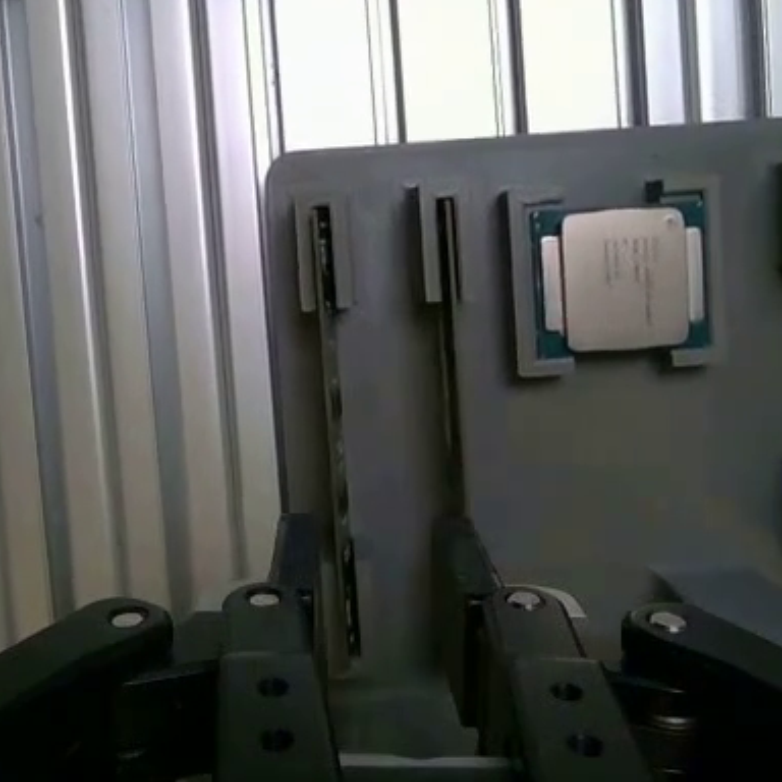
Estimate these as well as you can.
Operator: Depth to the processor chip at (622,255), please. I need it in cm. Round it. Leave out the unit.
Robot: 24
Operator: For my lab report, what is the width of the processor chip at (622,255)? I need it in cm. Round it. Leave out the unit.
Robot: 4
